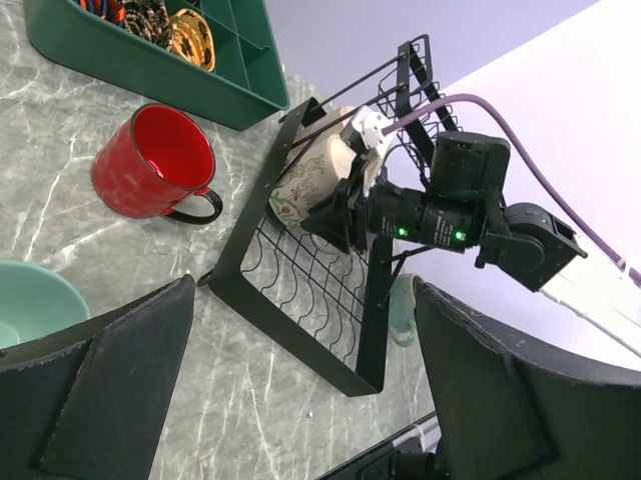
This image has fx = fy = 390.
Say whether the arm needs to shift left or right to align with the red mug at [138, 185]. left
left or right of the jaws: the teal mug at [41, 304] left
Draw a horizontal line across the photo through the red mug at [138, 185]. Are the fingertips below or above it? below
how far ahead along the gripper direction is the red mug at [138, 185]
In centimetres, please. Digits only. 17.8
